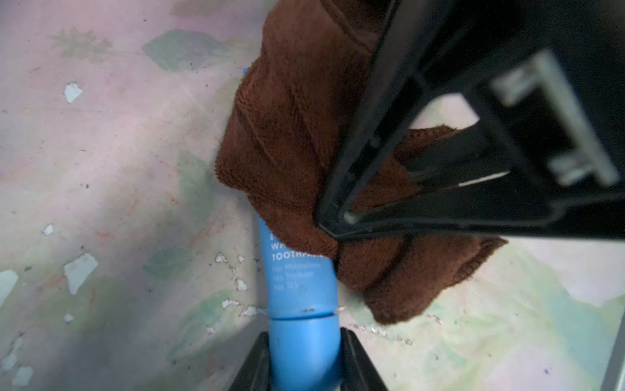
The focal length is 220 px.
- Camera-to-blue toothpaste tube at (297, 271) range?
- 0.082 m
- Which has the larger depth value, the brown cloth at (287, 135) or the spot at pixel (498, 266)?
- the spot at pixel (498, 266)
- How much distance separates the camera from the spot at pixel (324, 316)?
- 0.082 m
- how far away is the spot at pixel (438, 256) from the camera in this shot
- 0.079 m
